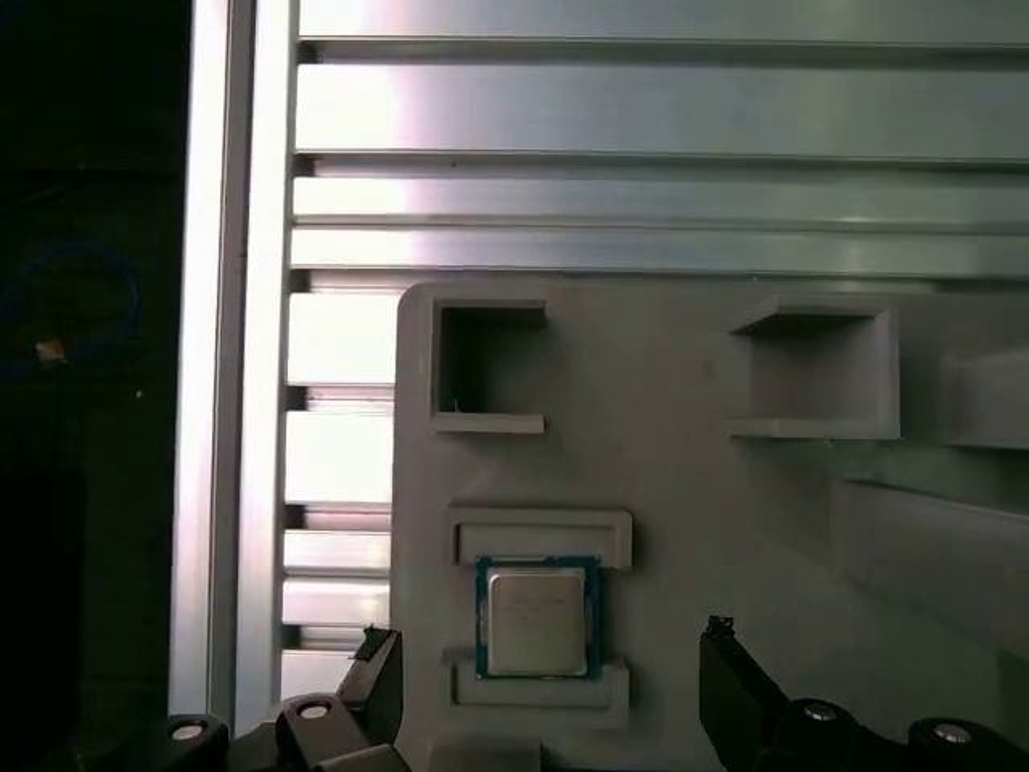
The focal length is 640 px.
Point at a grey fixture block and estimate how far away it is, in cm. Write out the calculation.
Location: (484, 531)
Opposite edges: (452, 535), (630, 539)
Apparent span = √((630 − 452)² + (539 − 535)²) = 178 px
Physical span ≈ 5.5 cm
Distance = focal length × physical span ÷ apparent span = 640 × 5.5 ÷ 178 = 19.8 cm
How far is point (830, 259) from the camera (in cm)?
21.4
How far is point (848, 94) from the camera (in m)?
0.22
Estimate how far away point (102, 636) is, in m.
1.06
